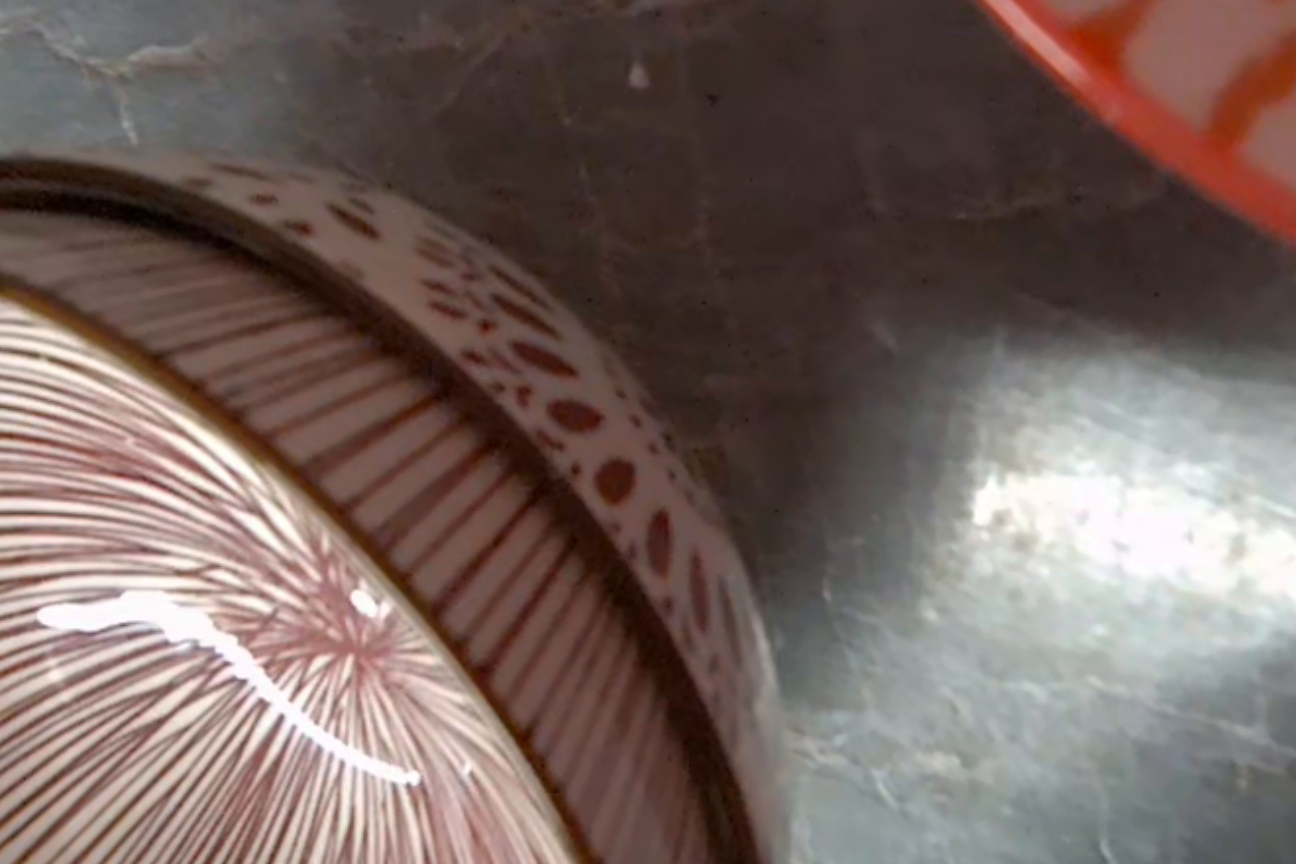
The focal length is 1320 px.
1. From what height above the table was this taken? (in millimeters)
It's 133 mm up.
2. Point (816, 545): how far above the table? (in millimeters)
It's 0 mm up.
